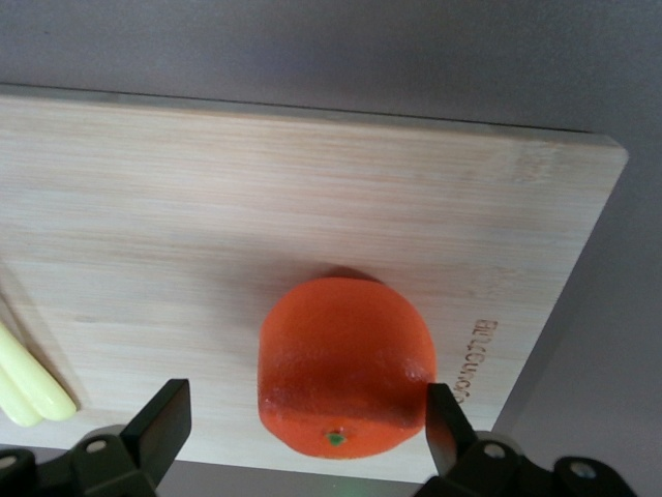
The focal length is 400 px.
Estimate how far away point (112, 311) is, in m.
0.196
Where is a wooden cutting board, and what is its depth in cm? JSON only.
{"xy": [161, 220], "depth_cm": 16.5}
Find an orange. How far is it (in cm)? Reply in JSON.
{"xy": [348, 362], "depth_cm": 13.8}
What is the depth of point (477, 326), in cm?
18.9
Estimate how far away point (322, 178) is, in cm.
15.1
